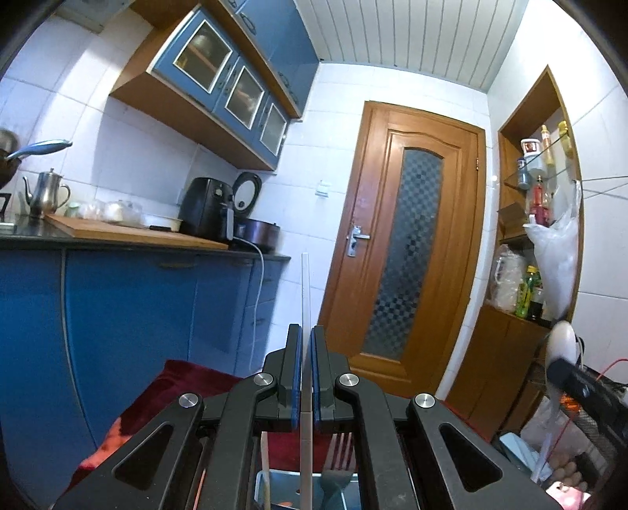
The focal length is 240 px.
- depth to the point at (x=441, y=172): 4.1 feet
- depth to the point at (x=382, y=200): 4.3 feet
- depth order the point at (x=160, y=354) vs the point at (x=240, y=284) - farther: the point at (x=240, y=284)
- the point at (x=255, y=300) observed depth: 4.0 feet
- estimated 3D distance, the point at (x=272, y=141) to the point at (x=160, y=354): 4.3 feet
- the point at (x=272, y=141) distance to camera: 4.4 feet
